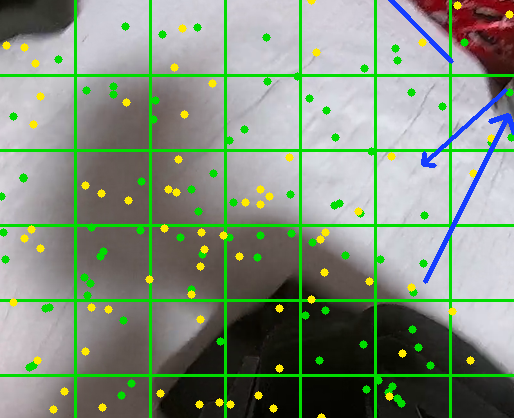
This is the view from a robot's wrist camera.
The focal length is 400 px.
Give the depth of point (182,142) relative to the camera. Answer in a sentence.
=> The camera's distance to point (182,142) comes out to 29.0 cm.
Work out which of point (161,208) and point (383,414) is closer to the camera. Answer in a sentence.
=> Of the two, point (161,208) and point (383,414), the one nearest the camera is point (383,414).
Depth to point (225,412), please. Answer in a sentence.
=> From where the picture was taken, point (225,412) is about 8.6 cm away.
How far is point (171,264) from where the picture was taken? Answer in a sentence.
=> The range from the camera to point (171,264) is 25.6 cm.
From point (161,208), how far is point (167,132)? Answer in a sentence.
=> The Euclidean distance from point (161,208) to point (167,132) measures 6.1 cm.
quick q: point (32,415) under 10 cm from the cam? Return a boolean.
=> False
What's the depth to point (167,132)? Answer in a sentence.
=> The distance between the lens and point (167,132) is 28.9 cm.
